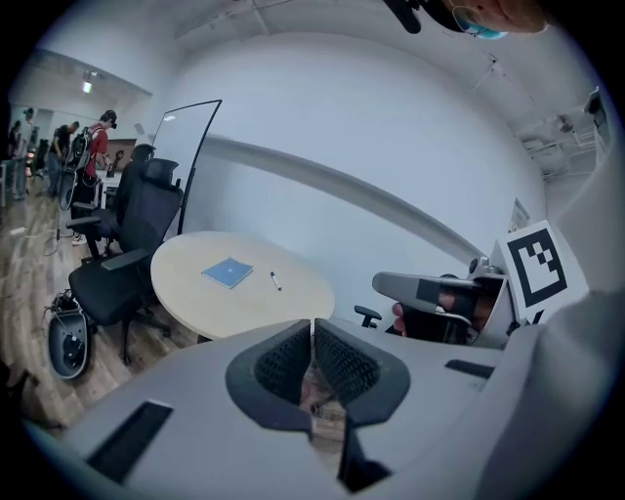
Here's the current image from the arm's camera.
Report the point-to-point distance between the point at column 343, row 307 and the point at column 313, row 284. In inches, please.
26 in
Is the point at column 327, row 307 out past 10 in from the camera? Answer yes or no.
Yes
Which of the two, the point at column 414, row 253 or the point at column 313, row 284, is further from the camera?
The point at column 414, row 253
checking depth order, the point at column 368, row 294 or the point at column 389, row 175 nearer the camera?
The point at column 389, row 175
What depth does the camera see the point at column 437, row 267 at, in inches?
46 in
